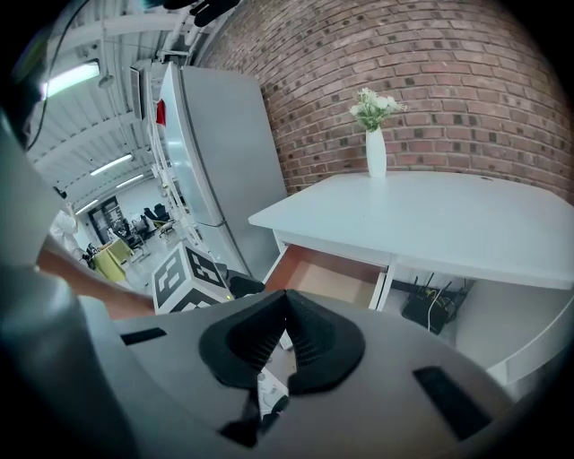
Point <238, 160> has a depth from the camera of 640 mm.
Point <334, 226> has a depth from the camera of 222 mm.
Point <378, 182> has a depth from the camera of 404 mm.
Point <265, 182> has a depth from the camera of 805 mm.
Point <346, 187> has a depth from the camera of 424 mm.
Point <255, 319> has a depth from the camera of 64 mm.
